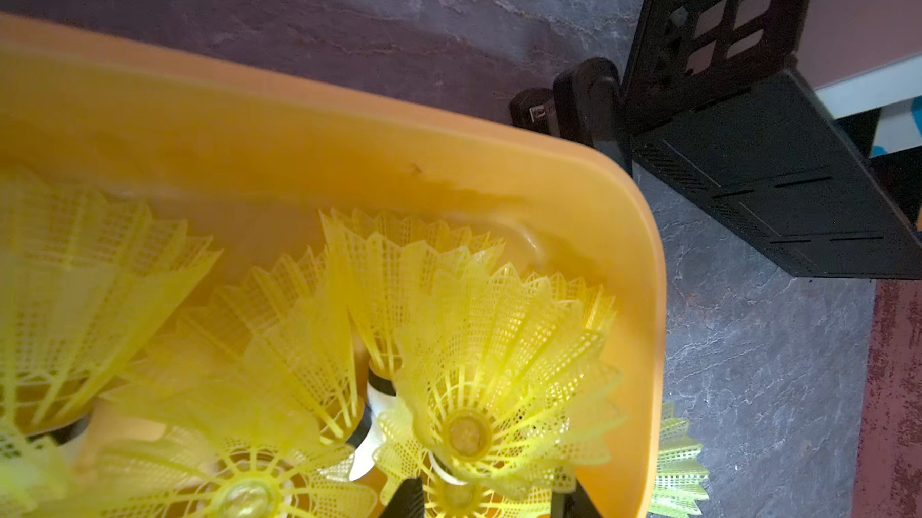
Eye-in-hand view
Q: Of two statements, 'the yellow-green shuttlecock at [678, 491] is left of the centre' and 'the yellow-green shuttlecock at [678, 491] is right of the centre', which is true, the first or the second?
A: the second
Q: Would the centre of the photo get closer to the yellow-green shuttlecock at [678, 491] if the yellow-green shuttlecock at [678, 491] were nudged slightly rightward?
A: no
Q: The orange storage box at [244, 148] would end up on which side, left or right, if the picture were turned through 180°?
A: right
